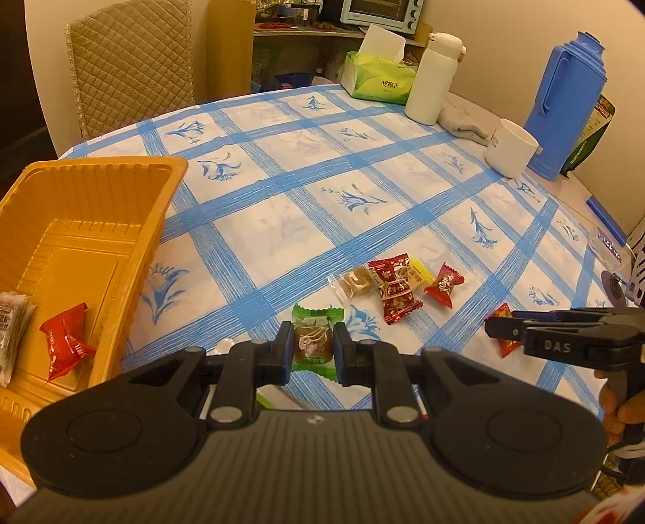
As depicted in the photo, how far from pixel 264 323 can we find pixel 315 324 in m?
0.089

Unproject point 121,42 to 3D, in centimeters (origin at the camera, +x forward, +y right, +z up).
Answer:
(61.7, -61.3, 67.2)

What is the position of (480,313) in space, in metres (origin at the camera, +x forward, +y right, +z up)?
(0.260, 0.163, -0.058)

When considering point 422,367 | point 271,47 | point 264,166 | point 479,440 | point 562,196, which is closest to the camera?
point 479,440

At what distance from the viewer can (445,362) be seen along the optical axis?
84 millimetres

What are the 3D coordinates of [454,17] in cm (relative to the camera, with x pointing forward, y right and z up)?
(90.5, 61.9, 104.9)

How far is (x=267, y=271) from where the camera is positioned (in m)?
0.256

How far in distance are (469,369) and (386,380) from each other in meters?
0.026

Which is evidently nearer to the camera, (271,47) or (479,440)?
(479,440)

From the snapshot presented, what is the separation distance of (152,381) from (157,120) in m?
0.460

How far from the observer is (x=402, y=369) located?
8.1 centimetres

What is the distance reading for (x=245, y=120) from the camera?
418 millimetres

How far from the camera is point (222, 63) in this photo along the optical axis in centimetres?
92.3

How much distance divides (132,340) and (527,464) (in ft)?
0.801

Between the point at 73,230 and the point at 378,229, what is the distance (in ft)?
1.086

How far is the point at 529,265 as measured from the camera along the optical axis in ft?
1.033

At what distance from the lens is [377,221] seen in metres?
0.317

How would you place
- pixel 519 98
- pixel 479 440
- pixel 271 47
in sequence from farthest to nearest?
pixel 271 47, pixel 519 98, pixel 479 440

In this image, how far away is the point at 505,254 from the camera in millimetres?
320

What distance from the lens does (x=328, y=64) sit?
3.997 ft

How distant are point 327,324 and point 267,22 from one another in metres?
1.092

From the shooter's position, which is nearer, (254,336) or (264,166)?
(254,336)
